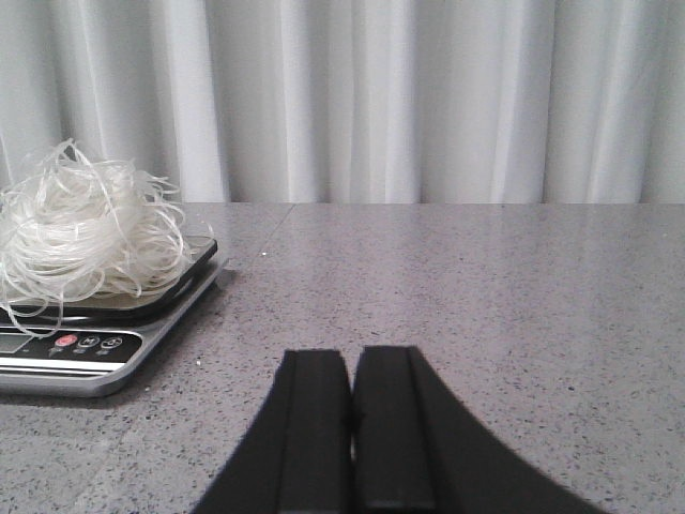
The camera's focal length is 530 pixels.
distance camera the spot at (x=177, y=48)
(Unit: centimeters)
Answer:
68.8 centimeters
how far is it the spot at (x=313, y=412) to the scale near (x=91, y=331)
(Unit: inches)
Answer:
11.7 inches
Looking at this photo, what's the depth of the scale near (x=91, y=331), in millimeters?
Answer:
337 millimeters
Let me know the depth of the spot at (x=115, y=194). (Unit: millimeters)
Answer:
355 millimeters
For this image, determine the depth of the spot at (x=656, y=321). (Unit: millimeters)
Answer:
388 millimeters
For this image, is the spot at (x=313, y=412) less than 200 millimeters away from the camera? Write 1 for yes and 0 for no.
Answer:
1
